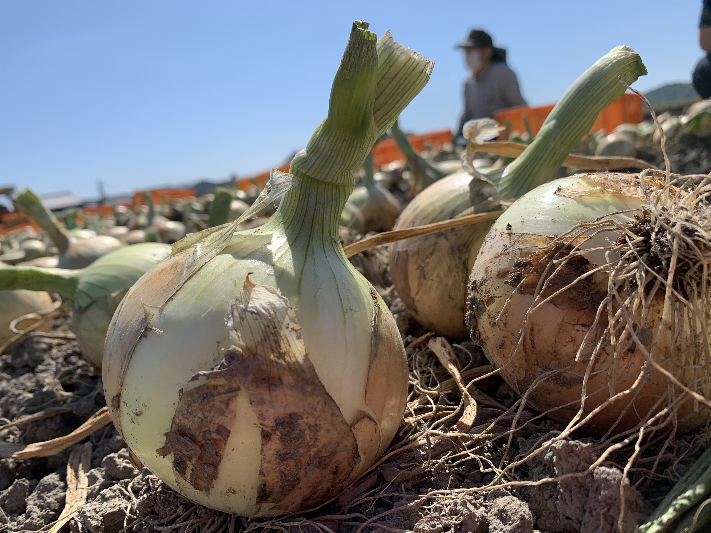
1. How much distance lies between the spot at (x=221, y=328) and the orange crate near (x=602, y=121), point to point? Use centimeters. Number only.
293
2. Depth estimate for the orange crate near (x=602, y=121), please. Use centimeters. Number only.
344
3. distance from camera to the spot at (x=221, y=328)? Use centimeters. Number only.
93
4. So how far away from us is the spot at (x=278, y=230) in this picture? Use centimeters. Number only.
101
5. What's the straight distance from the spot at (x=221, y=354) over to the spot at (x=533, y=334)? Use centimeters. Number only.
41
